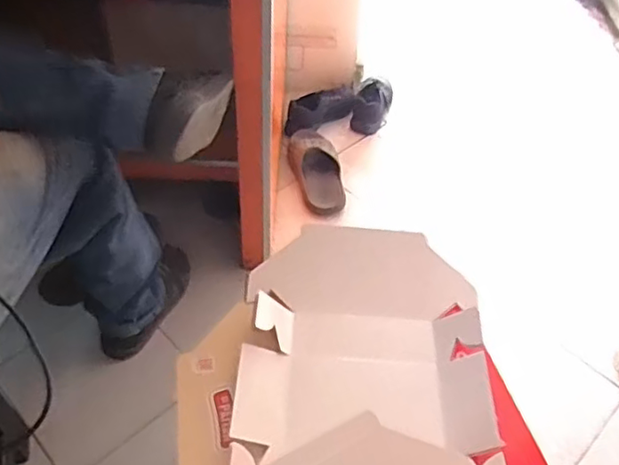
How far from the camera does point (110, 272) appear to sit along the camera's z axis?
0.91 meters

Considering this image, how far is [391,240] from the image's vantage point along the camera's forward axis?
0.76 meters

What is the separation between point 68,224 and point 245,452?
400 mm

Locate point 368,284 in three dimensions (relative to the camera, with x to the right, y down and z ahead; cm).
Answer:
(7.1, 6.3, 73.3)

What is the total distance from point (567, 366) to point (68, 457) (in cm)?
95.2

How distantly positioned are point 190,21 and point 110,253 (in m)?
0.47

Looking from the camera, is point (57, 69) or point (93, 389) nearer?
point (57, 69)

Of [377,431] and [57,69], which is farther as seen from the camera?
[57,69]

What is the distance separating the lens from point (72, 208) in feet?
2.59

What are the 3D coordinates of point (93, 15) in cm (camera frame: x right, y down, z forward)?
(-37.3, -37.4, 105.0)

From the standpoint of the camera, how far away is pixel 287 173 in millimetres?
1431

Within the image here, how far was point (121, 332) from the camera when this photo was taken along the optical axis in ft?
3.51

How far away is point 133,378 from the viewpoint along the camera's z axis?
3.612 feet

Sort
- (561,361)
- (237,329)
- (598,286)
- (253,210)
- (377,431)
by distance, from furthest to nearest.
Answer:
(598,286) > (561,361) > (253,210) > (237,329) > (377,431)

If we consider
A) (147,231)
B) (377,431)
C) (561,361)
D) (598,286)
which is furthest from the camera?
(598,286)

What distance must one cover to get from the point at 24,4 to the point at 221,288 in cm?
59.7

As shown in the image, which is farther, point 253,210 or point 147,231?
point 253,210

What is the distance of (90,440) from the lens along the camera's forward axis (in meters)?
1.04

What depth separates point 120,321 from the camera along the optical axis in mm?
1049

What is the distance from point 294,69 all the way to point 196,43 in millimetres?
475

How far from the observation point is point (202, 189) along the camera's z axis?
3.804ft

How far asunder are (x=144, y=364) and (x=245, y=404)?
0.55 m

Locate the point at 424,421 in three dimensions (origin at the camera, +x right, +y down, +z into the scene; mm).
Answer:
(121, 198, 637)
